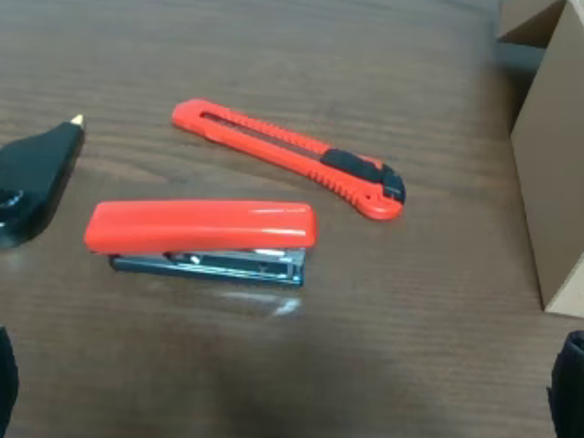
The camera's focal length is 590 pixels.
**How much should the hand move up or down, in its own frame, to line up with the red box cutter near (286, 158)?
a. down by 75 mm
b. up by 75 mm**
a

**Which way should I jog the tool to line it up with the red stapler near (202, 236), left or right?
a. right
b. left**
b

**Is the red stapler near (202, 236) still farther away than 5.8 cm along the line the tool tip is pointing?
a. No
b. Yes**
b

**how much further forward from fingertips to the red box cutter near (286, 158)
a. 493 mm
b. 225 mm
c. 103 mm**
b

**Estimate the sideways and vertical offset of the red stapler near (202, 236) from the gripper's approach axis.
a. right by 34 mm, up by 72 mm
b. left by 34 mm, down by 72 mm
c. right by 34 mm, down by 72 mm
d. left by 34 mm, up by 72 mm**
b

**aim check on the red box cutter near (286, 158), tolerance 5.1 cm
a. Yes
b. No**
b

